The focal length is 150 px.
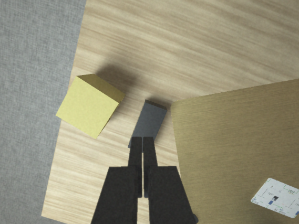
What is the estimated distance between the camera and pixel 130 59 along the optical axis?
0.203 metres

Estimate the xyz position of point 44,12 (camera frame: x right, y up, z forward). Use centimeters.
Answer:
(-56.0, 53.1, 77.2)

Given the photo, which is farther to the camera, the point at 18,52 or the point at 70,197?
the point at 18,52

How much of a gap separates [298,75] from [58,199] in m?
0.424

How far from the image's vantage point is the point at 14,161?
1039mm

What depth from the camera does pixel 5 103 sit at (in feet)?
3.008

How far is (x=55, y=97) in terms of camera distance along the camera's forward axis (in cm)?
90.6

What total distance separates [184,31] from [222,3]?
0.174 ft

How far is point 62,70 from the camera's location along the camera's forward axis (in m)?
0.860

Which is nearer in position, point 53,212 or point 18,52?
point 53,212

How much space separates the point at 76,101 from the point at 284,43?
26.6cm

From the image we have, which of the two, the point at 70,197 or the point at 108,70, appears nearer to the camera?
the point at 108,70

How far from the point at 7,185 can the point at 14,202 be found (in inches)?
6.45

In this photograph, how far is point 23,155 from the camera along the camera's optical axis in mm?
1025

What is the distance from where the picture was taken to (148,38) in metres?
0.195

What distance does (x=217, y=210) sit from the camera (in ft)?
0.911

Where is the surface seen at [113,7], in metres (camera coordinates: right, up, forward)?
(-0.046, 0.132, 0.185)
